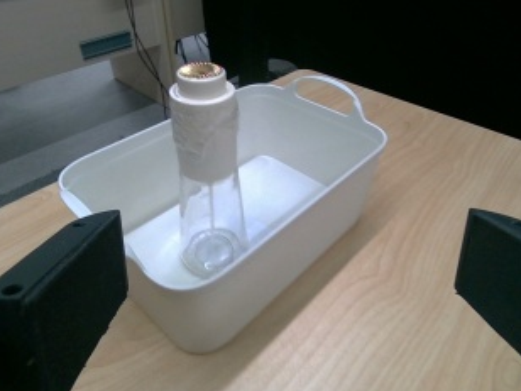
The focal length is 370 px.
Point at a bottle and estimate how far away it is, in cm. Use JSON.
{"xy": [203, 104], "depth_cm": 22.8}
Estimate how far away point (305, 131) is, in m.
0.410
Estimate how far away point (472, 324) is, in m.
0.300
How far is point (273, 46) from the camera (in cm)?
167.4
